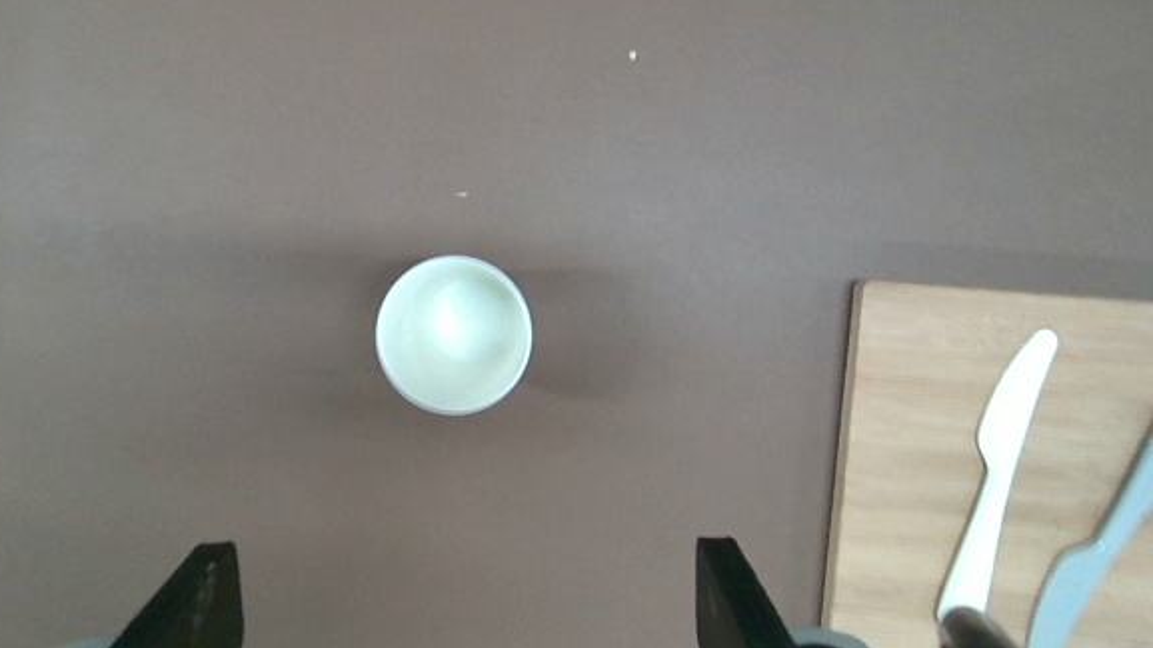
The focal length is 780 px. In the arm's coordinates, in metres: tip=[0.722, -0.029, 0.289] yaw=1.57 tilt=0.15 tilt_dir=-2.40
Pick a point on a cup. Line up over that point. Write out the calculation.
Cup: pixel (454, 325)
Going straight down, the gripper lands at: (546, 367)
Offset right in the image ≈ -0.053 m
Offset up in the image ≈ 0.026 m
Image right, in the arm's axes = (cos(yaw), sin(yaw)) = (cos(1.57), sin(1.57)) = (0.001, 1.000)
Image up, in the arm's axes = (-sin(yaw), cos(yaw)) = (-1.000, 0.001)
Move = offset right × image right + offset up × image up = -0.053 × (0.001, 1.000) + 0.026 × (-1.000, 0.001) = (-0.026, -0.053) m
Target = tip + move = (0.722, -0.029) + (-0.026, -0.053) = (0.696, -0.082) m
Distance to move = √((-0.026)² + (-0.053)²) = 0.059 m
Lined up before the move (within 0.02 m)? 0.059 ≥ 0.02, so no
